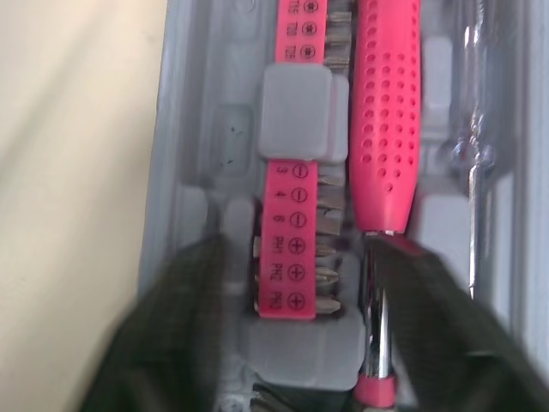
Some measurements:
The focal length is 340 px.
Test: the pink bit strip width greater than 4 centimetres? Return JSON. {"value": false}
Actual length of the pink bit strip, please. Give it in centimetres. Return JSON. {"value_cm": 4.6}
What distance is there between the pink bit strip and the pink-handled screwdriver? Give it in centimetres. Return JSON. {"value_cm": 4.8}
